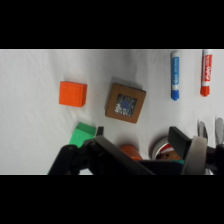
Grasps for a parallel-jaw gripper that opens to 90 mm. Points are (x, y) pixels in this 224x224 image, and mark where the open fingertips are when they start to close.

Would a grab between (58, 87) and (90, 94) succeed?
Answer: Yes

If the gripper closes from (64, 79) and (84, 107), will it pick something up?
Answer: Yes

